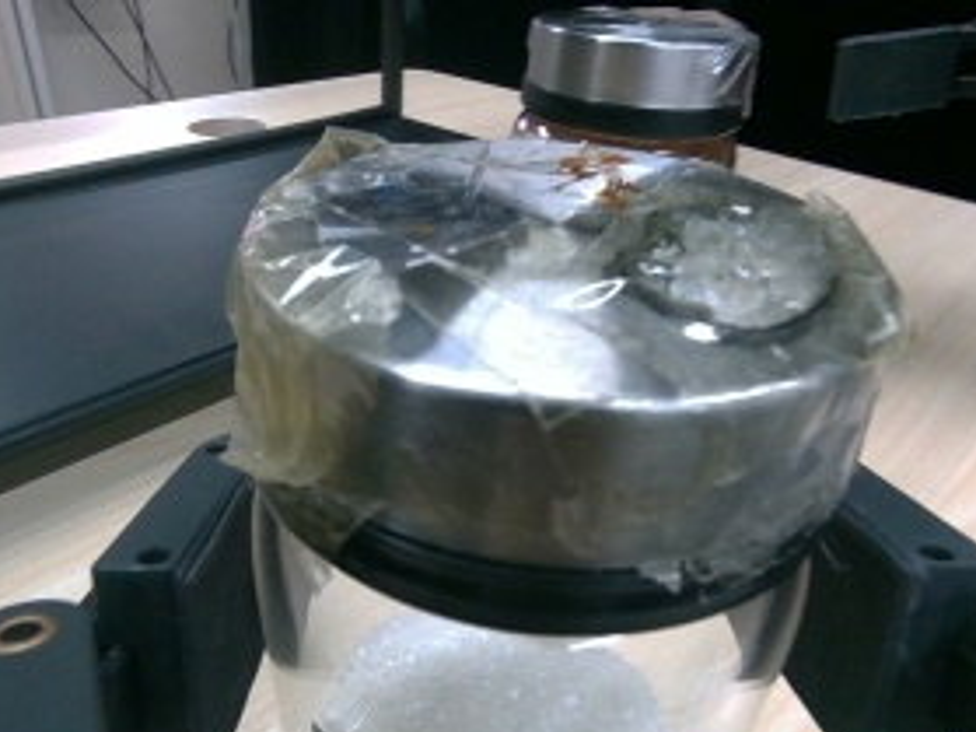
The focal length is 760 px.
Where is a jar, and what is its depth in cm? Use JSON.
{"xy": [680, 96], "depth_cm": 28.8}
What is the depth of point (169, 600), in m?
0.074
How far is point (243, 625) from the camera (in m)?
0.090
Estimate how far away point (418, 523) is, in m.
0.061
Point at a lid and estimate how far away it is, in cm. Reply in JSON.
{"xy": [564, 330], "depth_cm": 5.9}
